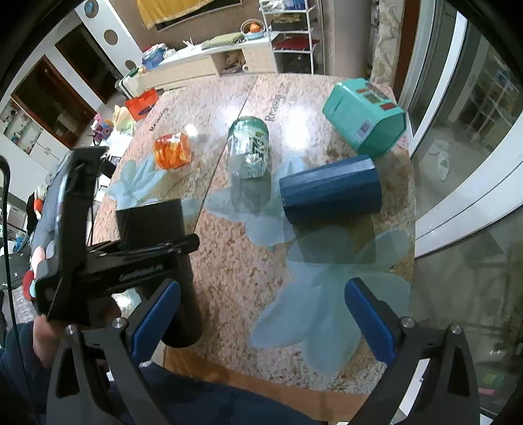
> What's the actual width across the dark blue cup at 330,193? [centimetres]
About 5.9 centimetres, judging by the image.
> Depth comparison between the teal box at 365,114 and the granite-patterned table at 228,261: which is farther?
The granite-patterned table sits farther back.
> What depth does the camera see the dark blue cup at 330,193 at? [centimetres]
The depth is 18.8 centimetres.
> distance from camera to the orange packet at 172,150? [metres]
That's 0.276 metres.
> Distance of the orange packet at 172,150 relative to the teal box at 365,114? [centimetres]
Somewhere around 27.5 centimetres.
